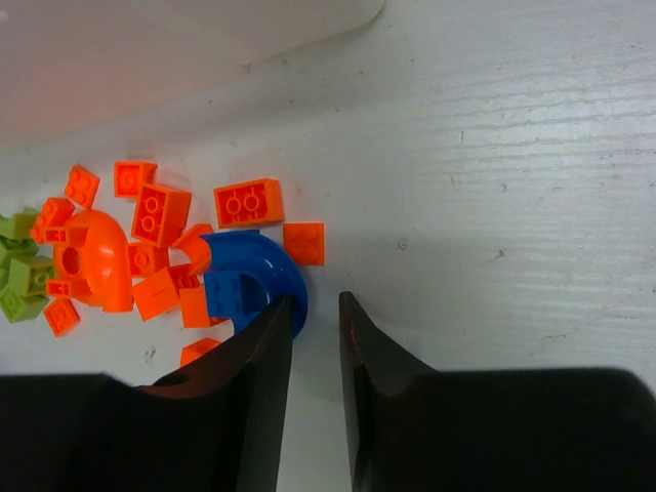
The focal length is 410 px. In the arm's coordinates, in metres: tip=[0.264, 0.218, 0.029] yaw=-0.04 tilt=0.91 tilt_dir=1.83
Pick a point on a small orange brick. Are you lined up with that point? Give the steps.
Small orange brick: at (303, 240)
Going straight down, the gripper lands at: (322, 298)
Gap right in the picture ~ -0.006 m
Gap up in the picture ~ 0.023 m
Picture right, in the arm's axes = (cos(yaw), sin(yaw)) = (cos(-0.04), sin(-0.04)) = (0.999, -0.040)
Picture up, in the arm's axes = (-sin(yaw), cos(yaw)) = (0.040, 0.999)
Move = gap right * picture right + gap up * picture up = -0.006 * (0.999, -0.040) + 0.023 * (0.040, 0.999) = (-0.005, 0.023) m
Target = tip + move = (0.264, 0.218) + (-0.005, 0.023) = (0.259, 0.241) m
Distance to move = sqrt((-0.005)**2 + 0.023**2) = 0.024 m
Lined up (within 0.02 m)? 0.024 >= 0.02, so no
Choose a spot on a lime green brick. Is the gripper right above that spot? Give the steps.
Lime green brick: at (31, 274)
Going straight down, the gripper lands at: (322, 298)
Gap right in the picture ~ -0.146 m
Gap up in the picture ~ 0.009 m
Picture right, in the arm's axes = (cos(yaw), sin(yaw)) = (cos(-0.04), sin(-0.04)) = (0.999, -0.040)
Picture up, in the arm's axes = (-sin(yaw), cos(yaw)) = (0.040, 0.999)
Move = gap right * picture right + gap up * picture up = -0.146 * (0.999, -0.040) + 0.009 * (0.040, 0.999) = (-0.145, 0.015) m
Target = tip + move = (0.264, 0.218) + (-0.145, 0.015) = (0.119, 0.233) m
Distance to move = sqrt((-0.145)**2 + 0.015**2) = 0.146 m
Lined up (within 0.02 m)? 0.146 >= 0.02, so no
